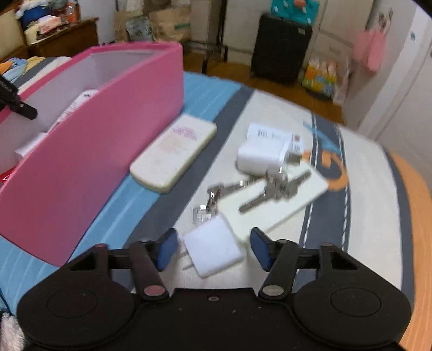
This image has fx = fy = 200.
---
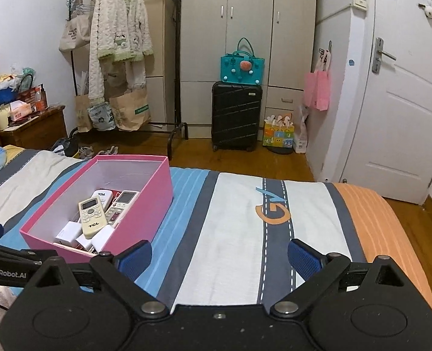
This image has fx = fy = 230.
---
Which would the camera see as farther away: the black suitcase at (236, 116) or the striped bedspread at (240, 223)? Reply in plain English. In terms of distance to the camera, between the black suitcase at (236, 116) and the striped bedspread at (240, 223) the larger belongs to the black suitcase.
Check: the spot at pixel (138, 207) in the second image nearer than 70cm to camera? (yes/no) Yes.
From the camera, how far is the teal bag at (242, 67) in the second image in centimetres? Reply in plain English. The teal bag at (242, 67) in the second image sits 144.4cm from the camera.
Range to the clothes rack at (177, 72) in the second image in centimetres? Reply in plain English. The estimated depth of the clothes rack at (177, 72) in the second image from the camera is 165.6cm.
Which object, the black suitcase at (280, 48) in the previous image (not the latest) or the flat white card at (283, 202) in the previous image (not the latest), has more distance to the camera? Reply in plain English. Of the black suitcase at (280, 48) in the previous image (not the latest) and the flat white card at (283, 202) in the previous image (not the latest), the more remote from the camera is the black suitcase.
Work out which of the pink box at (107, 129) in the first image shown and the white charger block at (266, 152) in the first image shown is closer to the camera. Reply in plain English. From the camera's viewpoint, the closer of the pink box at (107, 129) in the first image shown and the white charger block at (266, 152) in the first image shown is the pink box.
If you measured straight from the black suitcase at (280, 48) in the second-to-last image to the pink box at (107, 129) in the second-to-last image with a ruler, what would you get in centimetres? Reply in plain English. As the crow flies, the black suitcase at (280, 48) in the second-to-last image to the pink box at (107, 129) in the second-to-last image is 138.9cm.
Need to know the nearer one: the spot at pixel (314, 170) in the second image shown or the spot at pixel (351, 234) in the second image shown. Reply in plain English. Comparing how far the spot at pixel (314, 170) in the second image shown and the spot at pixel (351, 234) in the second image shown are from the camera, the nearer is the spot at pixel (351, 234) in the second image shown.
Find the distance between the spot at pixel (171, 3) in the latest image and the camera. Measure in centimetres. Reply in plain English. The spot at pixel (171, 3) in the latest image is at a depth of 145.0cm.
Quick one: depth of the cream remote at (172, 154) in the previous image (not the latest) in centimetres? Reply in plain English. The camera depth at the cream remote at (172, 154) in the previous image (not the latest) is 22.5cm.
